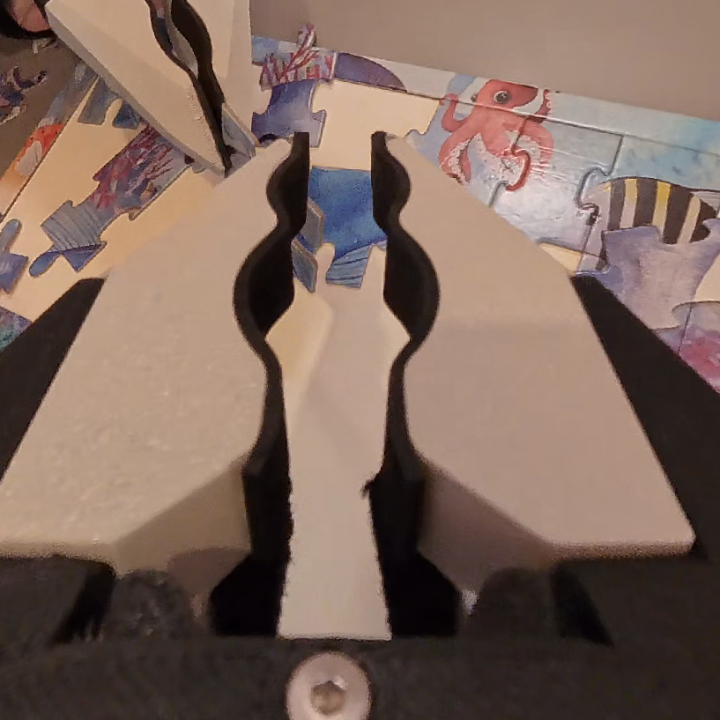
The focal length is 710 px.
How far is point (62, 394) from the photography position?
0.079m

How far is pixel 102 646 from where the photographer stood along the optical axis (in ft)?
0.189

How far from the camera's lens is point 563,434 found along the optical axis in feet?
0.254

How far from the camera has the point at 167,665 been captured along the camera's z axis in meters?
0.057

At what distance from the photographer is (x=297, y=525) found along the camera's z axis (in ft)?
0.766

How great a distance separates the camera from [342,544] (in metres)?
0.228
